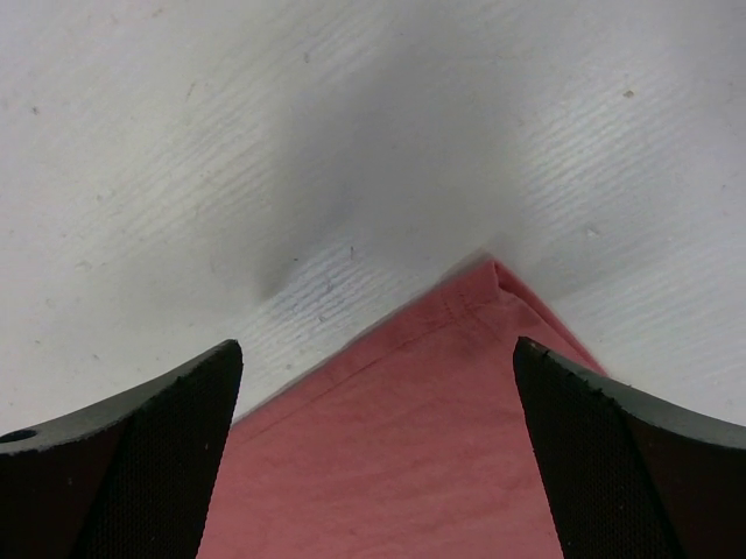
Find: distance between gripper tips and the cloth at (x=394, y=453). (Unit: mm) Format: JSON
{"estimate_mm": 69}
